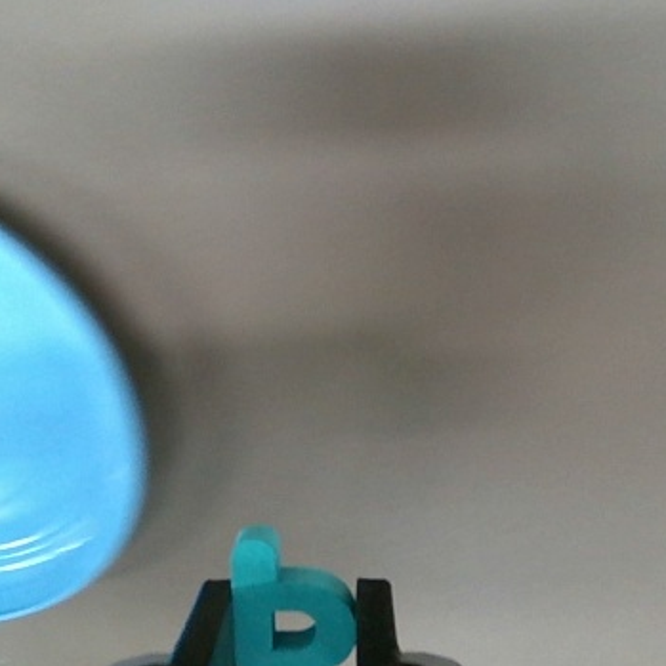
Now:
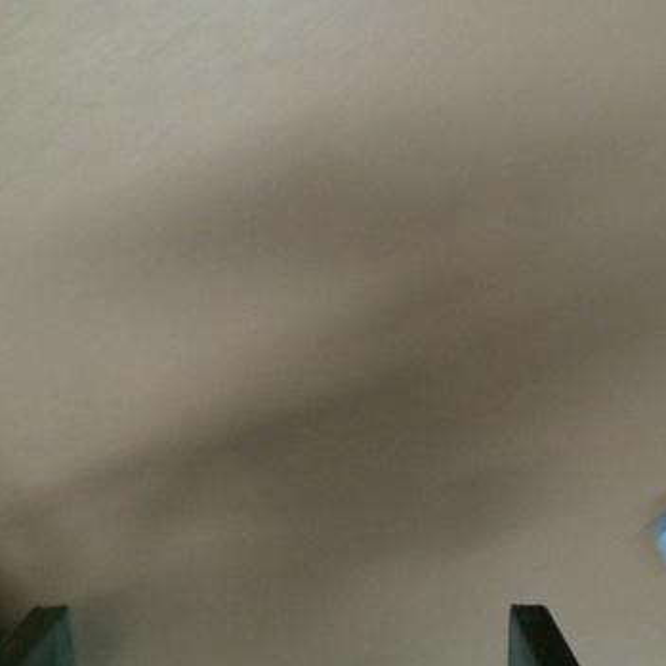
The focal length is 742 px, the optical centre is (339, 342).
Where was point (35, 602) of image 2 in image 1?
[176, 409]
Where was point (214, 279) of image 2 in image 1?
[451, 178]
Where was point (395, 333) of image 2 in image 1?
[591, 279]
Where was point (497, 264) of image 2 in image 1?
out of view
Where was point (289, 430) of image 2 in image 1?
[459, 333]
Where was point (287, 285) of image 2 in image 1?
[514, 205]
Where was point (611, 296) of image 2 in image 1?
out of view
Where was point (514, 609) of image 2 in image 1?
on the gripper
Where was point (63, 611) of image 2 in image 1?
on the gripper
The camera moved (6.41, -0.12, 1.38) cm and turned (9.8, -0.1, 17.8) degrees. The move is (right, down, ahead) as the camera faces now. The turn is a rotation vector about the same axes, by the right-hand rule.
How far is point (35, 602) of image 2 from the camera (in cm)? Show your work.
Same point in image 1: (176, 409)
Lens distortion: small
Corrected for the turn = (176, 409) rotated by (-9.8, 0.1, -17.8) degrees = (221, 587)
Parallax in x = 221 - 35 = 186 px
Pixels from centre = 221 - 339 = -118 px
Depth = (focal length * move right - pixels from centre * move ahead) / parallax = (742 * 6.41 - (-118) * 1.38) / 186 = (4756.22 - (-162.84)) / 186 = 4919.06 / 186 = 26.4 cm
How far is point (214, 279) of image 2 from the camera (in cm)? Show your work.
Same point in image 1: (451, 178)
Lens distortion: small
Corrected for the turn = (451, 178) rotated by (-9.8, 0.1, -17.8) degrees = (415, 280)
Parallax in x = 415 - 214 = 201 px
Pixels from centre = 415 - 339 = 76 px
Depth = (focal length * move right - pixels from centre * move ahead) / parallax = (742 * 6.41 - 76 * 1.38) / 201 = (4756.22 - 104.88) / 201 = 4651.34 / 201 = 23.1 cm
